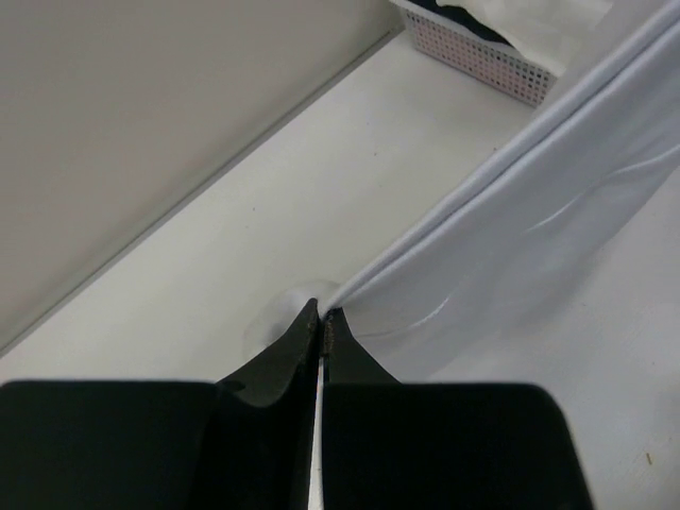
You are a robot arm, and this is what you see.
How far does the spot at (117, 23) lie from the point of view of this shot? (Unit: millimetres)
444 mm from the camera.
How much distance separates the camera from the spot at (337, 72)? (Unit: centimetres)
Estimated at 74.4 cm.
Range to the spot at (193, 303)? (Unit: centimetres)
Maybe 55.7 cm.
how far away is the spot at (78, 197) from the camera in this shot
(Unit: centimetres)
I'd say 53.3 cm.
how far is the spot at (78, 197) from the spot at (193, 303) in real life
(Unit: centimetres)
Straight line: 20.0 cm.
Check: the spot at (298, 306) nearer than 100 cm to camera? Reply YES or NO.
YES
